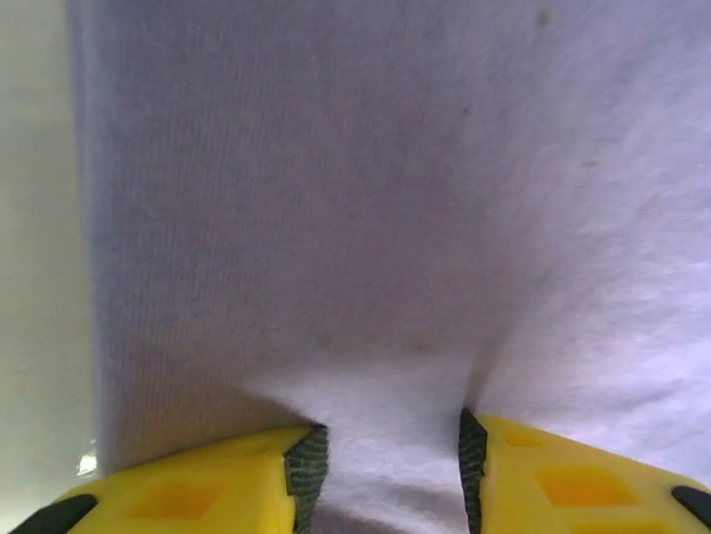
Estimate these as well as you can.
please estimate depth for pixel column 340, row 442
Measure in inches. 3.9 inches
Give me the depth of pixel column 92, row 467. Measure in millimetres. 84 millimetres
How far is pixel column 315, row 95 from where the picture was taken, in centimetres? 6.0 centimetres
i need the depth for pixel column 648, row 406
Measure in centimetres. 10.7 centimetres
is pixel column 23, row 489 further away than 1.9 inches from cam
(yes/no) yes
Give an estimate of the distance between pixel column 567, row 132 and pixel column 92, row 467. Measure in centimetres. 9.3 centimetres
